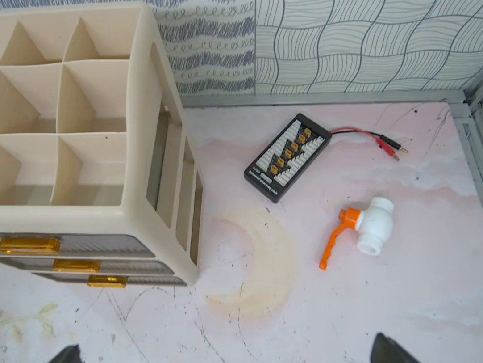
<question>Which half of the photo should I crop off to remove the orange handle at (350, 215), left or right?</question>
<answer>Right.</answer>
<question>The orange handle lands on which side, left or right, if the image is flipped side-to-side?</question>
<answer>Left.</answer>
